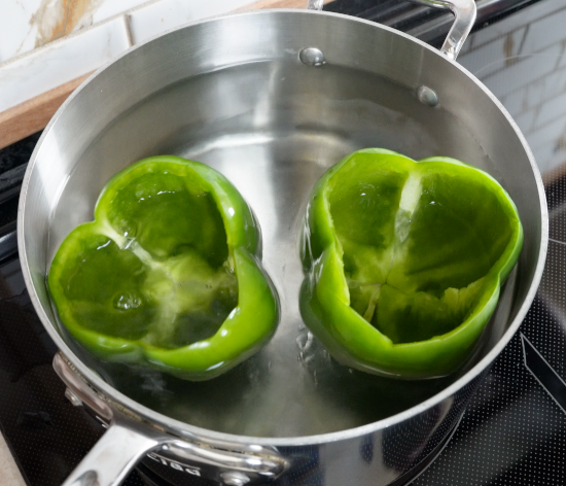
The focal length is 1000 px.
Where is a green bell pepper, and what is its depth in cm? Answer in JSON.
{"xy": [166, 272], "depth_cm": 50.8}
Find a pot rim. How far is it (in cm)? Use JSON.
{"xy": [277, 441], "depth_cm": 38.4}
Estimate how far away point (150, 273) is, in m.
0.507
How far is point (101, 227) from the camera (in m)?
0.491
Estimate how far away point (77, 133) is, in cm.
51.3
